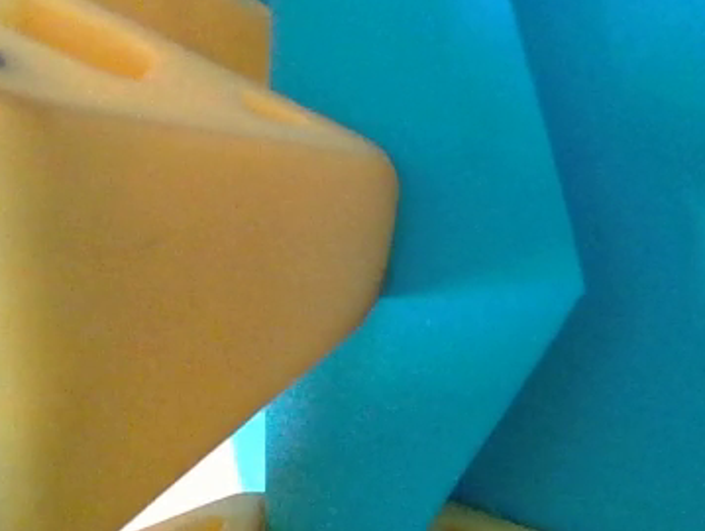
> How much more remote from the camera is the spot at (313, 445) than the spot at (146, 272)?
The spot at (313, 445) sits 3.3cm further back.
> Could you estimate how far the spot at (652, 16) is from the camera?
I'd say 6.2cm.
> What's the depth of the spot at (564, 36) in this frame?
I'd say 6.6cm.
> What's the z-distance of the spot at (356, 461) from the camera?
About 7.4cm from the camera.
